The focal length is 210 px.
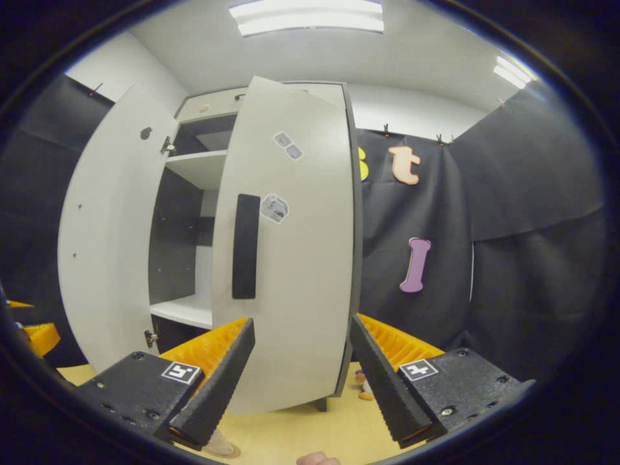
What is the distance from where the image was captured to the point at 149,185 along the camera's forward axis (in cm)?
38.4

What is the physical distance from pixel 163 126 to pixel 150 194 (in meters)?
0.217

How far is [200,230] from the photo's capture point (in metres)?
0.691

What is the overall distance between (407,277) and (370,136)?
931 mm

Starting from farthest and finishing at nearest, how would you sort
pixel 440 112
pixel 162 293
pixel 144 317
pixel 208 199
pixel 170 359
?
pixel 440 112, pixel 208 199, pixel 162 293, pixel 144 317, pixel 170 359

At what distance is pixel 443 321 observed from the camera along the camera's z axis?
2.788ft

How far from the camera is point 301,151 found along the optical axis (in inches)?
14.51

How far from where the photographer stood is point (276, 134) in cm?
33.8

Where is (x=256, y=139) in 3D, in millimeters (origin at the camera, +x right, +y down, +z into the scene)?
(-89, -184, 316)

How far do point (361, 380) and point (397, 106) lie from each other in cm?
178.5

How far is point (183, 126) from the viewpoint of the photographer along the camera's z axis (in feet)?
1.520

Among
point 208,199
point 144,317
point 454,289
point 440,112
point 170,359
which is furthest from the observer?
point 440,112

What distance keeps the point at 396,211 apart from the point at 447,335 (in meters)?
0.848

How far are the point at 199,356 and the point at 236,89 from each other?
721 mm

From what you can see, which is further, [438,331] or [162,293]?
[438,331]

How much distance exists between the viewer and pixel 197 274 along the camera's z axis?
67.2 cm

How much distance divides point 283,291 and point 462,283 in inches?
41.20

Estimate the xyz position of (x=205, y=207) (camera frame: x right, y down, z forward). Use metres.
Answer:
(-0.389, -0.109, 0.703)

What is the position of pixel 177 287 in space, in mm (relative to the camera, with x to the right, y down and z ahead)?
(-426, 199, 547)

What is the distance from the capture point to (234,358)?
0.093 meters

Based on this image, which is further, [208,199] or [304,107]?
[208,199]

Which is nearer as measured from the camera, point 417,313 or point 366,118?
point 417,313

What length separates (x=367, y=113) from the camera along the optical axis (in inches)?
45.36
